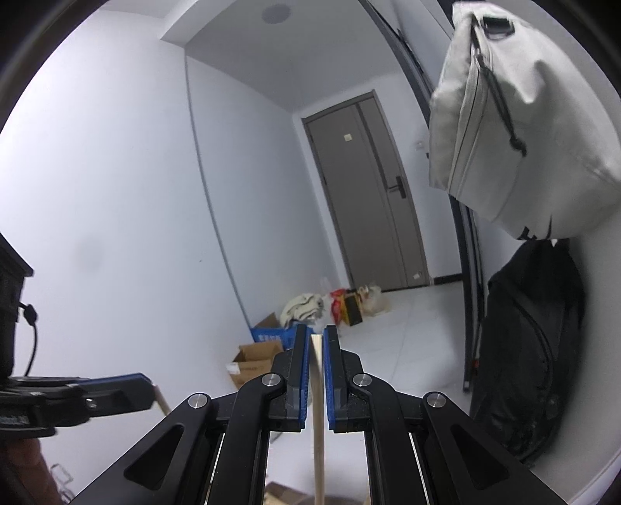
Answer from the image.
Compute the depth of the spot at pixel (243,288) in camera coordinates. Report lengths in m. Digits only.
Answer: 1.34
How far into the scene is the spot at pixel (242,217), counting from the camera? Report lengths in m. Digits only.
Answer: 1.43
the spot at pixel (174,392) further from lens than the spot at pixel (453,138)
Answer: Yep
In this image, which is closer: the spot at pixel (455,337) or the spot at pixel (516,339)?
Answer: spot at pixel (516,339)
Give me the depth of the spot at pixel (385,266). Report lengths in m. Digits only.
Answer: 2.36
